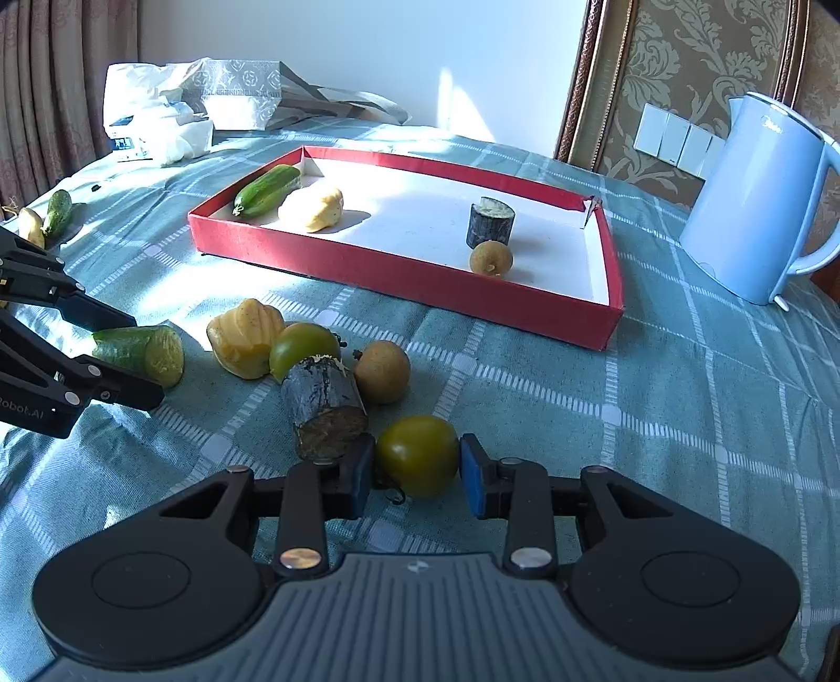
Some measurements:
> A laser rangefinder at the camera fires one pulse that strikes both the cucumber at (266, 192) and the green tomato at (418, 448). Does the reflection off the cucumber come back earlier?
no
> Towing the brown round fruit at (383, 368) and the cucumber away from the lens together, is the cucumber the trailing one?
no
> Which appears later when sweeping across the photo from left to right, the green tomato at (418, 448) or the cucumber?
the green tomato
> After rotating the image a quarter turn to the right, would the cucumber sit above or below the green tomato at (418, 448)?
above
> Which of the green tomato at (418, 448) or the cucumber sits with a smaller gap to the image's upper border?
the cucumber
